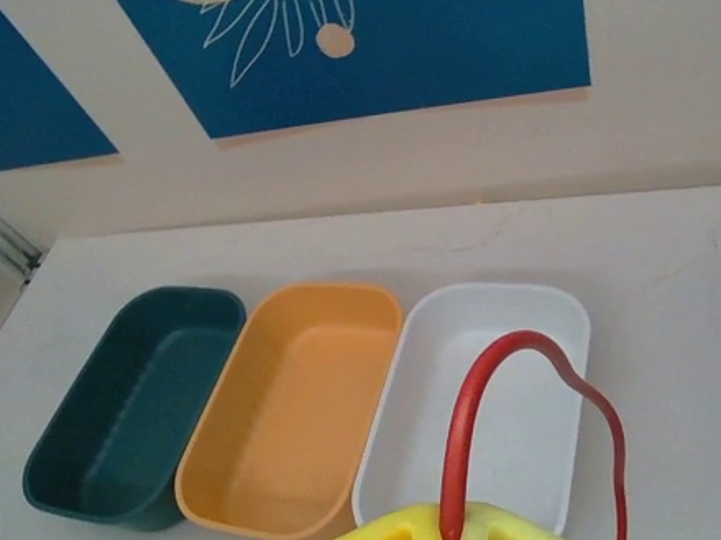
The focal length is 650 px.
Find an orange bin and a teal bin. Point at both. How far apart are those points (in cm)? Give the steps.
Orange bin: pixel (273, 455), depth ≈ 60.4 cm
Teal bin: pixel (102, 465), depth ≈ 64.8 cm
Gap across the image ≈ 18.7 cm
Depth gap = 64.8 − 60.4 = 4.4 cm
Total distance = √(gap across the image² + depth gap²) = √(18.7² + 4.4²) = 19.2 cm
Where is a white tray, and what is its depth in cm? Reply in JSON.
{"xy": [524, 440], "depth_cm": 55.0}
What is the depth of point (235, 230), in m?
0.816
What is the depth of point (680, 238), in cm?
63.3
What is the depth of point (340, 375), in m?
0.639
